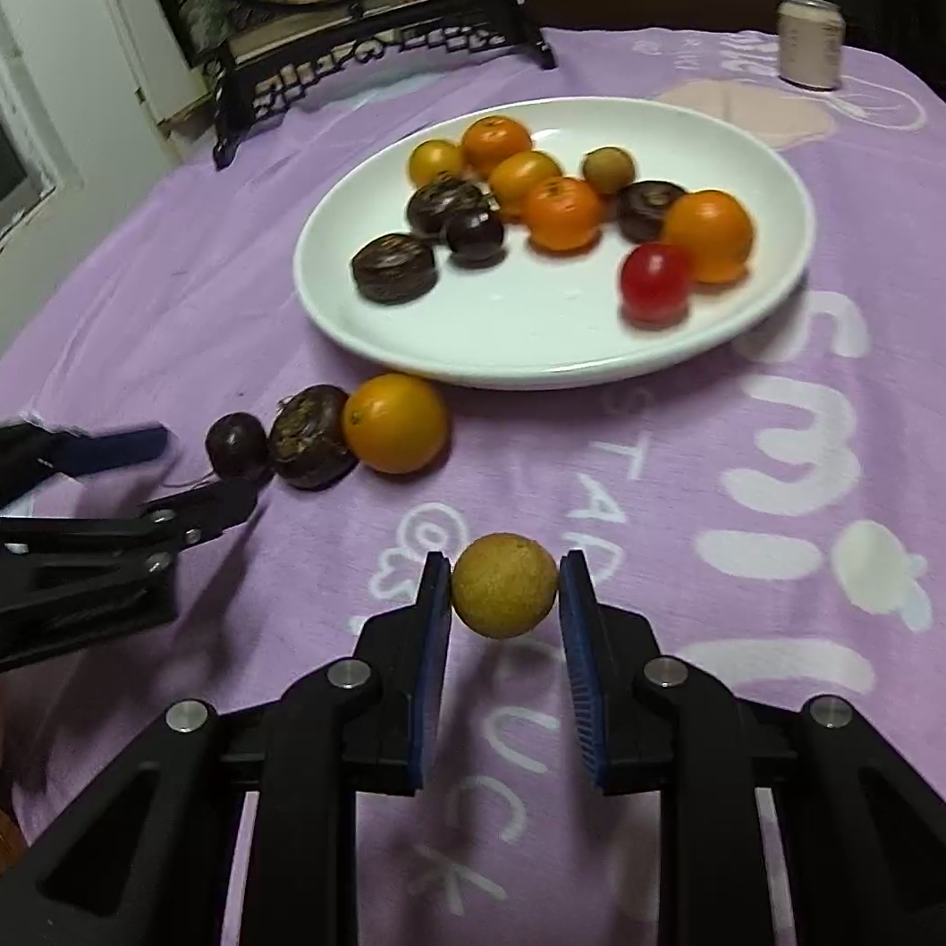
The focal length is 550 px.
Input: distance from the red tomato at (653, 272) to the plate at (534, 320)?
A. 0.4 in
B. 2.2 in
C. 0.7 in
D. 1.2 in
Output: B
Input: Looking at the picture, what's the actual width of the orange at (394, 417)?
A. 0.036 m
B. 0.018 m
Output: A
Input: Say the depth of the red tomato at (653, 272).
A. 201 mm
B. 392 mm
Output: A
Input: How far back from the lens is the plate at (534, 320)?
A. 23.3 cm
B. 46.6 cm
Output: A
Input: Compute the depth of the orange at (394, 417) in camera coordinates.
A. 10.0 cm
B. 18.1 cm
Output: B
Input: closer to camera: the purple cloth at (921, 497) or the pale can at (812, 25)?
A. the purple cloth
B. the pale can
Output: A
